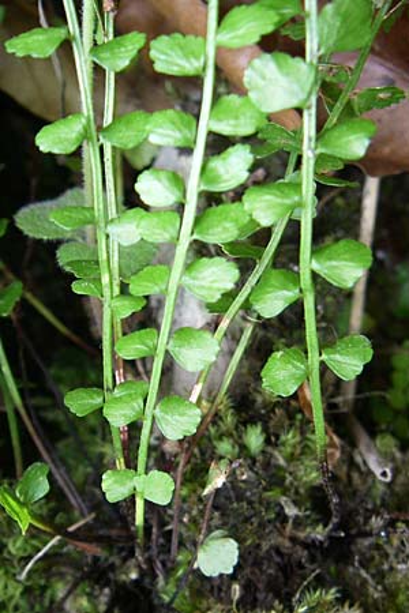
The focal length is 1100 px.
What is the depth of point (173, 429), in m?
0.174
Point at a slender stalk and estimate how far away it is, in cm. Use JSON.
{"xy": [111, 215], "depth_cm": 17.6}
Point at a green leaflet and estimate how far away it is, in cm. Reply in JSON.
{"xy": [278, 82], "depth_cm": 14.4}
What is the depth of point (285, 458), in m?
0.218
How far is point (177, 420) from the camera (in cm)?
17.4
